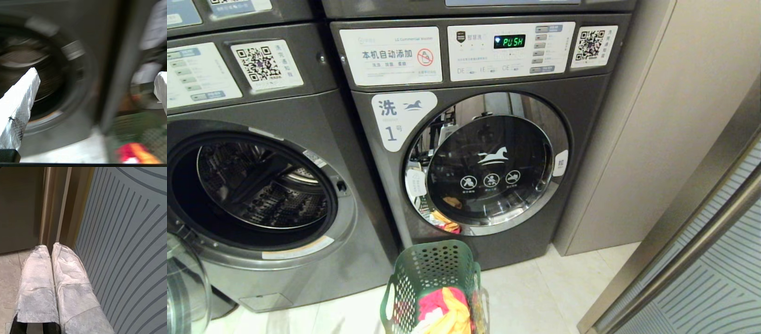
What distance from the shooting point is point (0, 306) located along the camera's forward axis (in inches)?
33.15

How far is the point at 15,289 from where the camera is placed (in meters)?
0.897

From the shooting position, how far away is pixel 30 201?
83.1cm

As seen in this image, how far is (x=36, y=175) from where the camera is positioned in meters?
0.769

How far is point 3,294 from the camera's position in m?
0.875

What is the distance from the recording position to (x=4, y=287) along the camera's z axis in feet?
2.933
